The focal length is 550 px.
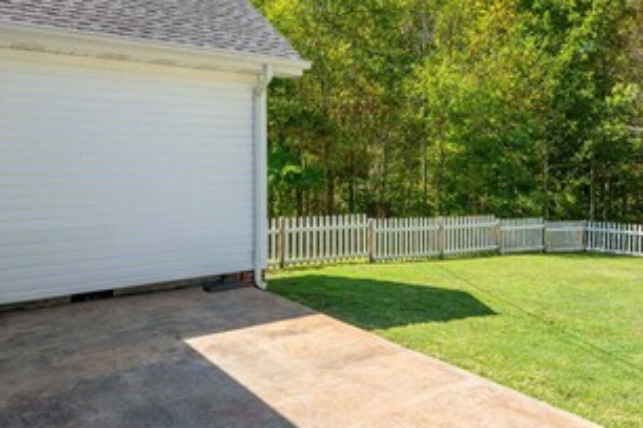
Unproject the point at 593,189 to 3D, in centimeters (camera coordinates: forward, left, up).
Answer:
(1581, -838, 78)

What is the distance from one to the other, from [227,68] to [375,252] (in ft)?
17.1

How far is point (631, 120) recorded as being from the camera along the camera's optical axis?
14049 millimetres

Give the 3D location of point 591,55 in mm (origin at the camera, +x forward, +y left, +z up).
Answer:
(15563, -8359, 4919)

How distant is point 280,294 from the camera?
7226 millimetres

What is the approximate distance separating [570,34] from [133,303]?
14.9m

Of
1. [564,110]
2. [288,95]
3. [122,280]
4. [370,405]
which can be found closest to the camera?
[370,405]

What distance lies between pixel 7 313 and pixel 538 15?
15996 mm

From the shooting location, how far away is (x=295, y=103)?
12.2 metres

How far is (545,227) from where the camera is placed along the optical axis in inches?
494

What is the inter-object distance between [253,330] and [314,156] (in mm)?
8353

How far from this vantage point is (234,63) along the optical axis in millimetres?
6648

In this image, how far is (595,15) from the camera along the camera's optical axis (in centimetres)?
1519

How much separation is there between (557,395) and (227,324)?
119 inches

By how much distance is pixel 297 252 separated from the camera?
9.89m

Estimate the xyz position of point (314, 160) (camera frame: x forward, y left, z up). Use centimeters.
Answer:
(1324, 9, 136)

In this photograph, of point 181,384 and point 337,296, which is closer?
point 181,384

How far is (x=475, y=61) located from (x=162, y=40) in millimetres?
9653

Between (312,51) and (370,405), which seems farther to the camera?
(312,51)

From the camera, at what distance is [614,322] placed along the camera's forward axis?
230 inches

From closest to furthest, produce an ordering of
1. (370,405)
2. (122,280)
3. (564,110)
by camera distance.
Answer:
(370,405) → (122,280) → (564,110)

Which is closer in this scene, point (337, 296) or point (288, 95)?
point (337, 296)

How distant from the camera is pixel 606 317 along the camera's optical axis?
603 cm
